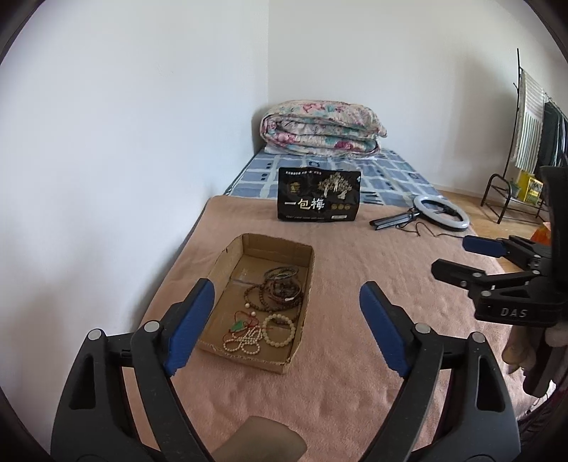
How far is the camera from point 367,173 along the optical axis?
1021 mm

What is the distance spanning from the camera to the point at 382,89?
4.350 feet

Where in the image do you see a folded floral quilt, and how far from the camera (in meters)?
(321, 127), 1.132 meters

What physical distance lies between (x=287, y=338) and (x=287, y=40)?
5.800ft

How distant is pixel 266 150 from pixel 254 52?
0.609 m

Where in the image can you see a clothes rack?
[531,142]

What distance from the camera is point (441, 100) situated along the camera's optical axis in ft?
4.112

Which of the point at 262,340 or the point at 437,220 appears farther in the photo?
the point at 437,220

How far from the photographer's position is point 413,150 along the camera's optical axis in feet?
5.086

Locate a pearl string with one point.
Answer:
(241, 342)

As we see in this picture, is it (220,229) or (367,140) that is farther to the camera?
(367,140)

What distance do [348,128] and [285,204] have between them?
791 millimetres

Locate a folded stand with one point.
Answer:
(441, 212)

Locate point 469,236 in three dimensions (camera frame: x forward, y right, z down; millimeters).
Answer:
(179, 205, 14)

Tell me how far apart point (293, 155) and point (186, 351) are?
1.226 meters

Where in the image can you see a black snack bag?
(319,199)

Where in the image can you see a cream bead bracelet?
[278, 329]

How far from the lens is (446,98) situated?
1.235m

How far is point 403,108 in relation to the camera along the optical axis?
1.375m

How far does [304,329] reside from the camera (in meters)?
0.346

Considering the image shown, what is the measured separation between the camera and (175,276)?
1.395 feet

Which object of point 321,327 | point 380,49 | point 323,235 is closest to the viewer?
point 321,327

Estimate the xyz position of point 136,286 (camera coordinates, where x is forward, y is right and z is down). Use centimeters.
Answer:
(34.8, -29.3, 12.2)
